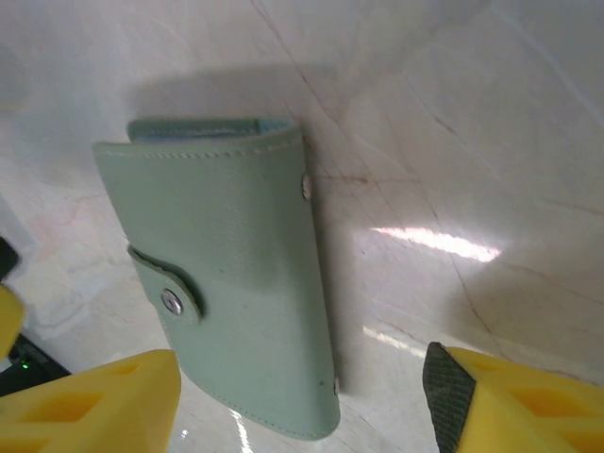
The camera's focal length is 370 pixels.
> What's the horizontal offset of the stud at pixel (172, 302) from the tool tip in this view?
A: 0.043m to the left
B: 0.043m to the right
A
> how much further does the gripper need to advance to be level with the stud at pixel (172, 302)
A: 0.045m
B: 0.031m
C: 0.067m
B
